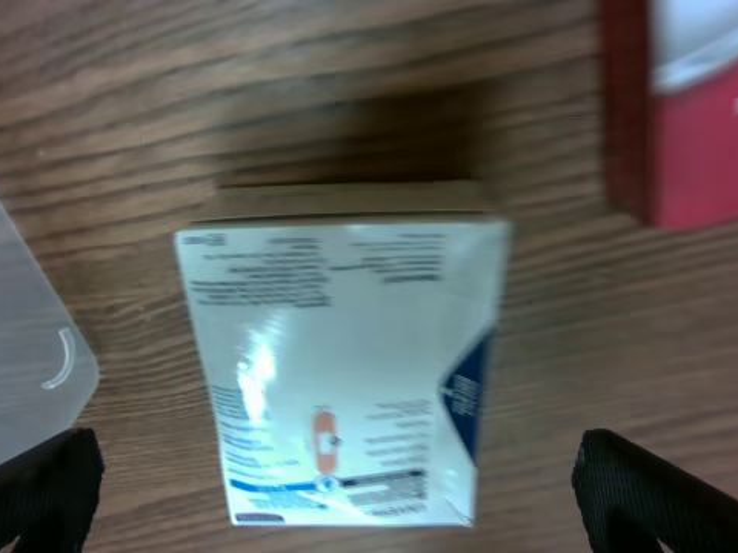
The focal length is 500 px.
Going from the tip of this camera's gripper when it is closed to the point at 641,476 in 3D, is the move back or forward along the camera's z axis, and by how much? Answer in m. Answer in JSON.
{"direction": "back", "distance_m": 0.017}

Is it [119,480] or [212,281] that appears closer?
[212,281]

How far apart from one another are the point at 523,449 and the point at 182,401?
0.135 m

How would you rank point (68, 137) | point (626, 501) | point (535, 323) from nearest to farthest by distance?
point (626, 501) < point (68, 137) < point (535, 323)

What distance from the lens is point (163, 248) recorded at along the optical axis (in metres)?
0.161

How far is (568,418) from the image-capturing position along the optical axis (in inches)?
7.55

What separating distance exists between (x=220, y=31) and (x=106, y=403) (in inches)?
5.78

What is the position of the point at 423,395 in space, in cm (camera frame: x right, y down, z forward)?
(1.5, 3.4, 14.3)

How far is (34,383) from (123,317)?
2.02 inches

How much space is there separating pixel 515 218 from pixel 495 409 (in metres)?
0.076

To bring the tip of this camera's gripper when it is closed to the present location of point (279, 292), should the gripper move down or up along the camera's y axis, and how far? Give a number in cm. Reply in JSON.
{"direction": "up", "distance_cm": 3.0}

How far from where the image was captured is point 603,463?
0.088m

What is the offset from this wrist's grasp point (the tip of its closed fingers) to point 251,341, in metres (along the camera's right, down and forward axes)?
(-0.024, -0.017, 0.036)

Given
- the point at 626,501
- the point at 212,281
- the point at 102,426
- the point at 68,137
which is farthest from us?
the point at 102,426

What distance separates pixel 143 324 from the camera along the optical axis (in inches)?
6.86

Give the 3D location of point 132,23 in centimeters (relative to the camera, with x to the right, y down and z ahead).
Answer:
(-6.4, -6.9, 13.0)

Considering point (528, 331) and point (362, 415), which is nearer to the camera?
point (362, 415)

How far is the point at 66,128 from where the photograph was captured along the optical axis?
0.143 meters

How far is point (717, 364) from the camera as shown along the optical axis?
0.180 meters

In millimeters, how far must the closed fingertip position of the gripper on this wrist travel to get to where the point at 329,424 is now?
52

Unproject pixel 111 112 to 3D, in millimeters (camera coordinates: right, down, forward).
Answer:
(-76, -48, 141)

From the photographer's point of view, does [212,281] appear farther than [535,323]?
No

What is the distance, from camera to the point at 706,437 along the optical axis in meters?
0.195

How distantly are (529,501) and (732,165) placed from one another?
153mm

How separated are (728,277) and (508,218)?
7.3 centimetres

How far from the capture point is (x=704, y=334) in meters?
0.174

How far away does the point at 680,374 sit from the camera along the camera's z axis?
18.2cm
